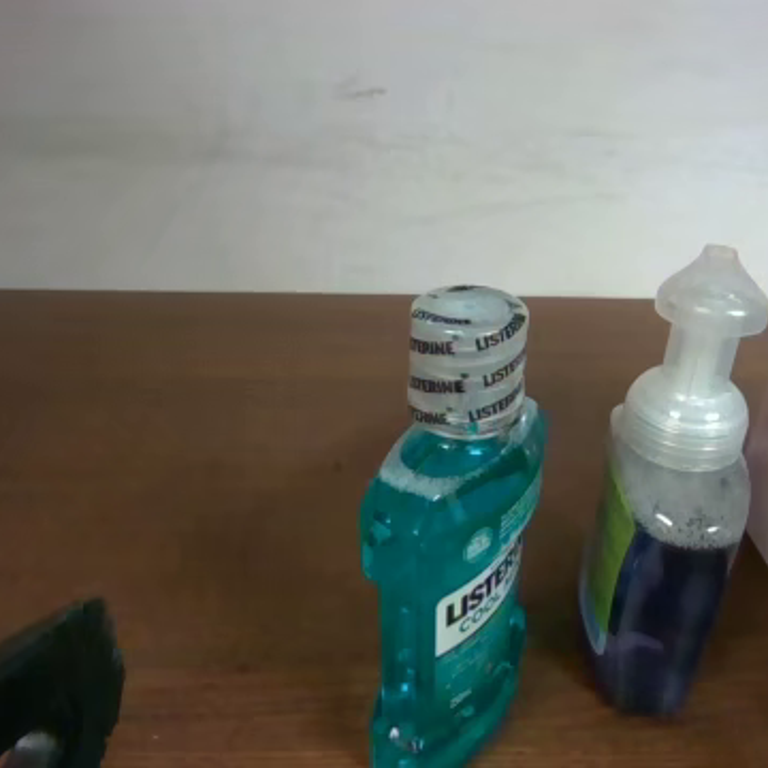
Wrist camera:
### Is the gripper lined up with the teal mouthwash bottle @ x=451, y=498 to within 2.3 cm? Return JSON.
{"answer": false}

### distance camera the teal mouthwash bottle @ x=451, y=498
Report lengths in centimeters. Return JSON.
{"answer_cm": 18.1}

